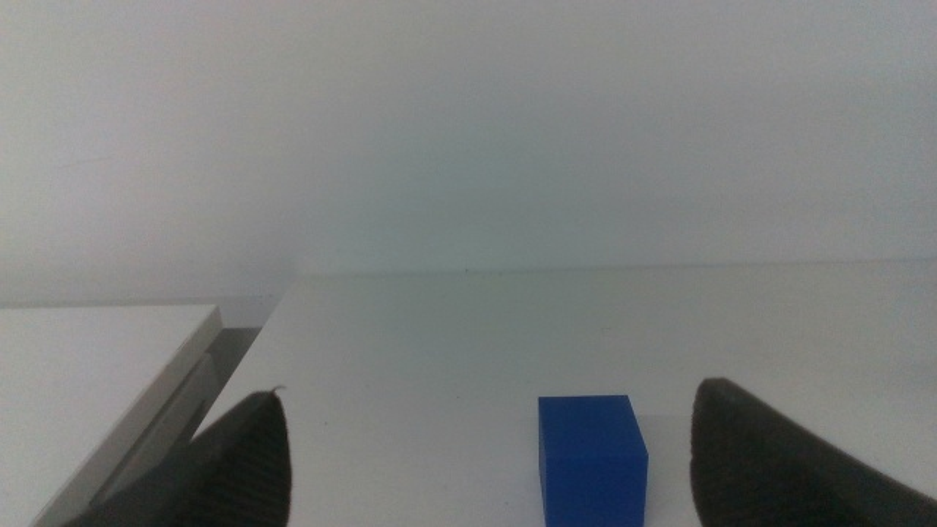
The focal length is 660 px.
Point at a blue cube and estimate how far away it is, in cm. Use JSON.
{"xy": [592, 460], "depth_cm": 31.6}
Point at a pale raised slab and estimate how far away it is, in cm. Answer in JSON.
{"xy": [88, 372], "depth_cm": 51.6}
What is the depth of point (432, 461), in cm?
40.2
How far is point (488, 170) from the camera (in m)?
0.605
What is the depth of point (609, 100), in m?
0.575
